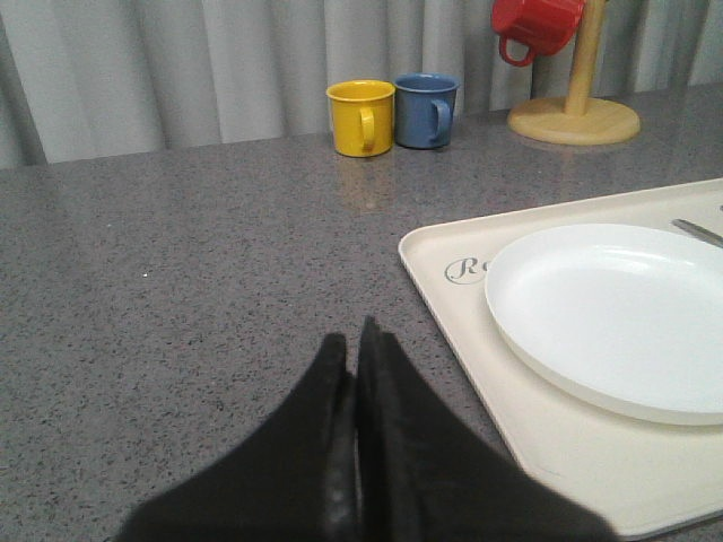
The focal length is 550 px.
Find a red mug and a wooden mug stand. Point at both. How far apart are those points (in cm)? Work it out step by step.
Red mug: at (543, 25), depth ≈ 57.4 cm
Wooden mug stand: at (576, 119), depth ≈ 65.9 cm
Offset across the image ≈ 10.2 cm
Depth offset = 65.9 - 57.4 = 8.5 cm
Straight-line distance = √(offset across the image² + depth offset²) = √(10.2² + 8.5²) = 13.3 cm
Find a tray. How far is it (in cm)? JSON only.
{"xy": [649, 474], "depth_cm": 25.9}
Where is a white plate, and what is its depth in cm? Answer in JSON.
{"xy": [608, 309], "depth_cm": 36.2}
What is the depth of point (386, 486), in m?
0.08
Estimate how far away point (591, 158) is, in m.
0.58
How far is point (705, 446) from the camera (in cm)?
27.1
